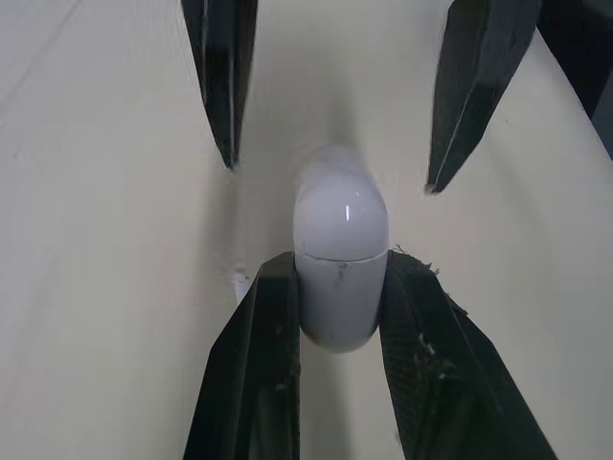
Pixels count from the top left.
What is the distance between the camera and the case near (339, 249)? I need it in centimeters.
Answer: 7
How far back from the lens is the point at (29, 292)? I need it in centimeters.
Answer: 17
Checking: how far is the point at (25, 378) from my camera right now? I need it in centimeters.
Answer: 15
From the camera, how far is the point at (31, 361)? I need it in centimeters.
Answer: 15
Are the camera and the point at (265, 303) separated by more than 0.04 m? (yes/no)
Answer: yes
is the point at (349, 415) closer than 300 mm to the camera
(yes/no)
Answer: yes
